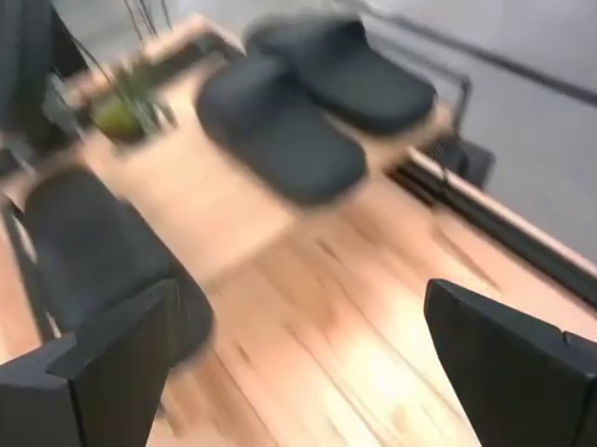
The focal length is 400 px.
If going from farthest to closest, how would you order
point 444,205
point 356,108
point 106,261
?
point 444,205 > point 356,108 > point 106,261

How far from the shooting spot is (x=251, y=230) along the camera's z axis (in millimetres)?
346

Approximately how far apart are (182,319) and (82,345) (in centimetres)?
21.3

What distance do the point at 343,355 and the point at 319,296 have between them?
0.073 metres

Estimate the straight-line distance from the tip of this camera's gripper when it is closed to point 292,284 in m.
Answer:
0.373

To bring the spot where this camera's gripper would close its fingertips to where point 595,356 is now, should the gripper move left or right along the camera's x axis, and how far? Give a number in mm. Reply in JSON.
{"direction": "right", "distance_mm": 46}

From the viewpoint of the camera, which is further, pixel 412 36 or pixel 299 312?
pixel 412 36

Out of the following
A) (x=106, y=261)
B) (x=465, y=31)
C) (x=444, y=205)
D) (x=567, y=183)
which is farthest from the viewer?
(x=465, y=31)

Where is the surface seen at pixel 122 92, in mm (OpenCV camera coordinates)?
(-280, -209, 619)

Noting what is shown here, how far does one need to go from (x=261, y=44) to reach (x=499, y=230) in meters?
0.340

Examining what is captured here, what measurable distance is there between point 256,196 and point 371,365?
8.18 inches

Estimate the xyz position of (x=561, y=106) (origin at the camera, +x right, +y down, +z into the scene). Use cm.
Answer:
(118.8, -53.3, 192.4)

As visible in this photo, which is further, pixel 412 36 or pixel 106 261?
pixel 412 36

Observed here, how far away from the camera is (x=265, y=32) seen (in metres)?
0.453

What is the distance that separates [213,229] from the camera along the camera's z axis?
0.353 meters

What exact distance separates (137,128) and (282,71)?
0.338m

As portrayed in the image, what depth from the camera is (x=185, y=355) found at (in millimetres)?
259

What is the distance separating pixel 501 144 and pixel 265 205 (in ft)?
5.774

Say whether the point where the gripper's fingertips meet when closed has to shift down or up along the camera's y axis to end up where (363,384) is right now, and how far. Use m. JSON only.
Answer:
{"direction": "down", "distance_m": 0.141}

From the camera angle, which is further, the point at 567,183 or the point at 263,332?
the point at 567,183

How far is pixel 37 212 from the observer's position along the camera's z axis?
0.318m

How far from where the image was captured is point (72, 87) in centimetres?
77.4

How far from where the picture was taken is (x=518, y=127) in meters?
1.883

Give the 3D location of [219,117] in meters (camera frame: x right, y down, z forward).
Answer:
(-0.075, -0.100, 0.377)

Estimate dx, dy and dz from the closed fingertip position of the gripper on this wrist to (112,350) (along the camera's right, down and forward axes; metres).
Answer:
(-0.033, 0.003, -0.043)

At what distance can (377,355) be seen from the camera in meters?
0.420

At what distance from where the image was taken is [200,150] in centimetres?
41.7
